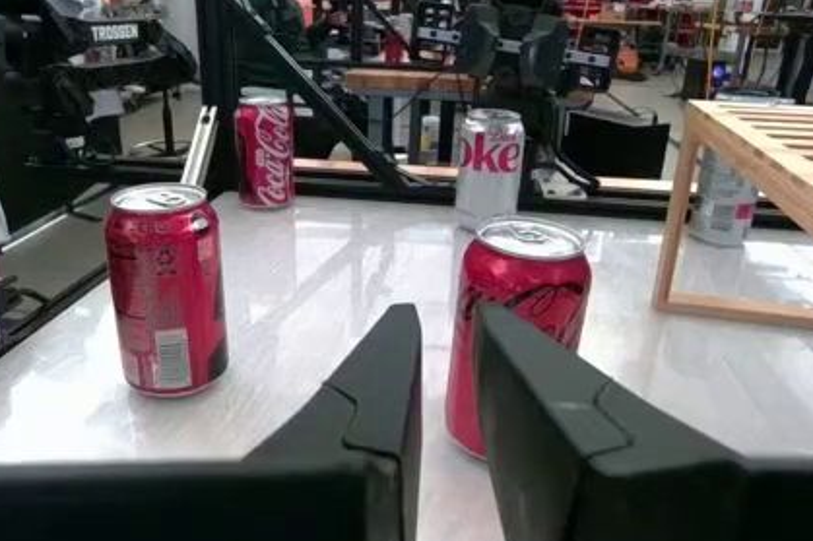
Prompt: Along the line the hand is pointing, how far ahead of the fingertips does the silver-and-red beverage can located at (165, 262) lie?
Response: 9.1in

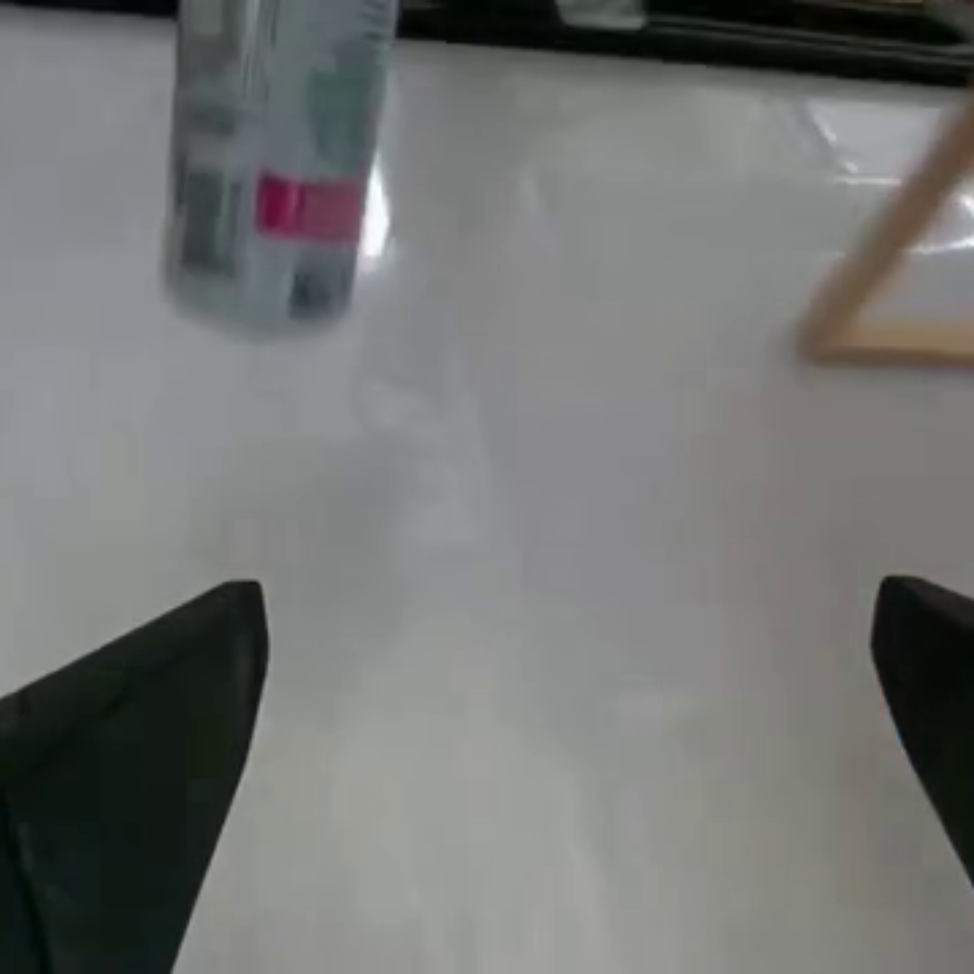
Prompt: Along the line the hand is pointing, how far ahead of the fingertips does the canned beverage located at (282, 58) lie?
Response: 5.9in

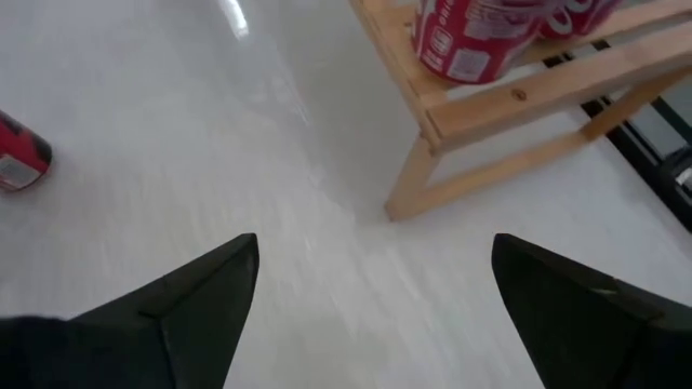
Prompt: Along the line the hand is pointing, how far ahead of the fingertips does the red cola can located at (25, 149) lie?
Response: 8.5in

